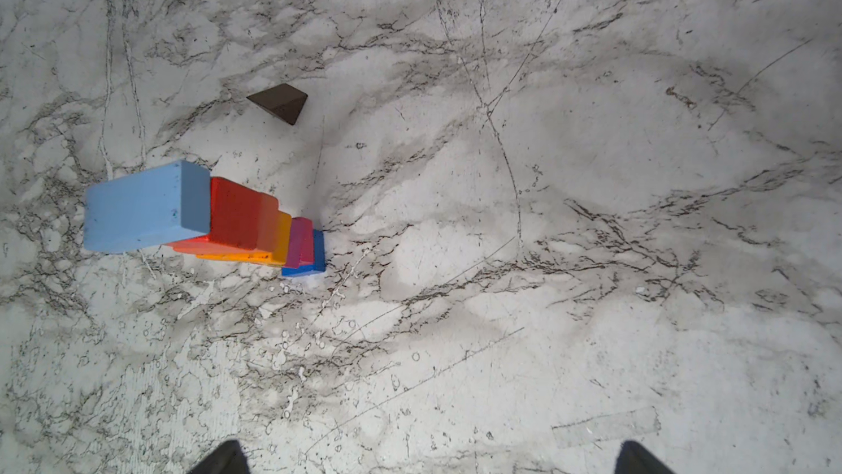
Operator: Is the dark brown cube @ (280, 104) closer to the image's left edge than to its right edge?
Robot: yes
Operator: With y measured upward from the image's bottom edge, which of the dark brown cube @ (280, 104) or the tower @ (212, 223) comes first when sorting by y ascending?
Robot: the tower
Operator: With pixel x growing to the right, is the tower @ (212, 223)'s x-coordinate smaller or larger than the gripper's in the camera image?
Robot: smaller
